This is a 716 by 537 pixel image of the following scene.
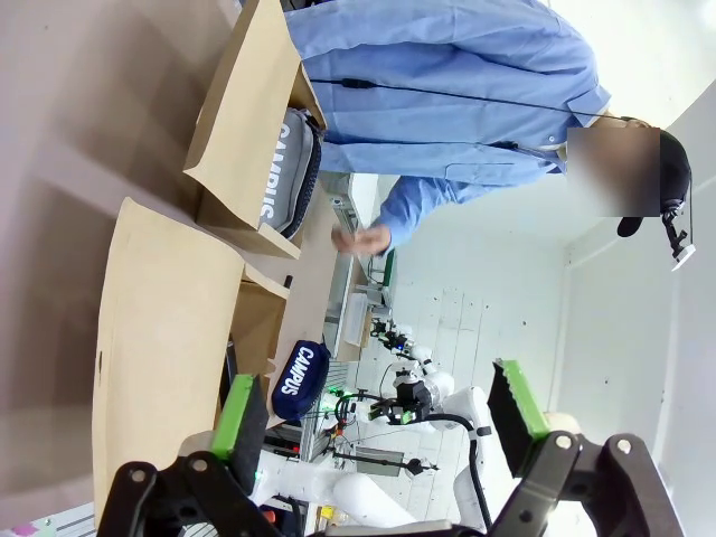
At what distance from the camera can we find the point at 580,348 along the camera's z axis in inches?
126.55

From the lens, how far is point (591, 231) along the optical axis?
338.5 centimetres

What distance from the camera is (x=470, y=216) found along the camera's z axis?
369.6 cm

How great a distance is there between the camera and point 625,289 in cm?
267.2

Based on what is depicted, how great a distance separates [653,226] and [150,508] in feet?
10.60

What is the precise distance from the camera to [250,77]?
13.61 inches

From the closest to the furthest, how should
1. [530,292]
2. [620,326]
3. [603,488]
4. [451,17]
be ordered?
[603,488] → [451,17] → [620,326] → [530,292]

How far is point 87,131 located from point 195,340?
212 mm

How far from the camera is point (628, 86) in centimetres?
198.0

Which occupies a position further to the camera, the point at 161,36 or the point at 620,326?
the point at 620,326

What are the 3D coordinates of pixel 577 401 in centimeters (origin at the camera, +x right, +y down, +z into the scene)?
(191.1, 110.0, 305.7)

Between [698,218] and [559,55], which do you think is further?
[698,218]

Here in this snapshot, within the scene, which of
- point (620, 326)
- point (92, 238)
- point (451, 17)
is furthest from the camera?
point (620, 326)

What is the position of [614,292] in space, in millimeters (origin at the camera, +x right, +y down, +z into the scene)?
(2066, 145, 2816)

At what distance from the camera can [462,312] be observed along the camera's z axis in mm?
3592

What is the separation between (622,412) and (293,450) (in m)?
2.30

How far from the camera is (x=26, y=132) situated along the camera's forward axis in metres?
0.21

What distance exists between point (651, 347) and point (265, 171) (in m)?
2.82

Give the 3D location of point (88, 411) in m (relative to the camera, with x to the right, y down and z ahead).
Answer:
(-0.257, 0.131, 0.313)

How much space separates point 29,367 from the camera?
241 millimetres

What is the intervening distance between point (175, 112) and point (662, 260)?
9.733 feet

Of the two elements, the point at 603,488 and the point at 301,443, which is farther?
the point at 301,443

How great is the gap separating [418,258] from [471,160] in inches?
114.16
